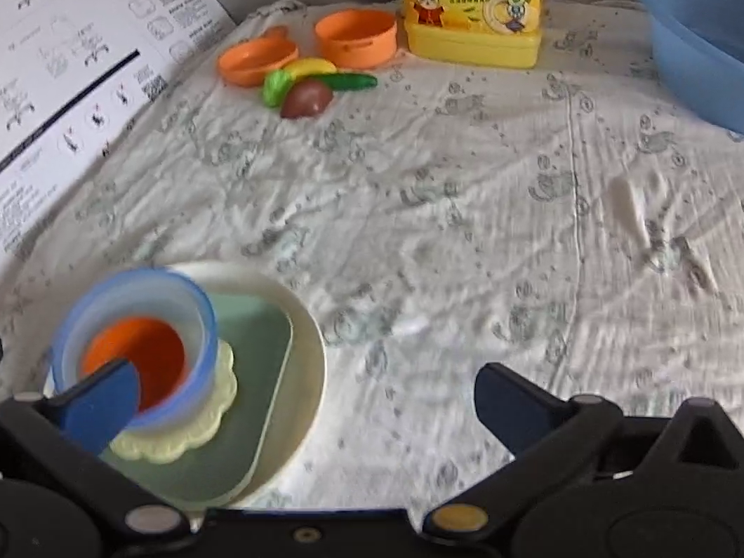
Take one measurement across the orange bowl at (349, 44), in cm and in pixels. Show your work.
Real size ≈ 8.4 cm
Edge pixels: (317, 39), (396, 39)
Size in pixels = 396 - 317 = 79 px
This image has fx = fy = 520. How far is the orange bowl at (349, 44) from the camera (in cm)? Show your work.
Depth = focal length · real size / size in pixels = 520 · 8.4 / 79 = 55.3 cm
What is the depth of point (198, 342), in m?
0.276
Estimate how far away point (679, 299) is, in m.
0.284
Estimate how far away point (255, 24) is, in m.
0.658
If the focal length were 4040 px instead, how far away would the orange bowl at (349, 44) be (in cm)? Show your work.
Depth = focal length · real size / size in pixels = 4040 · 8.4 / 79 = 429.6 cm
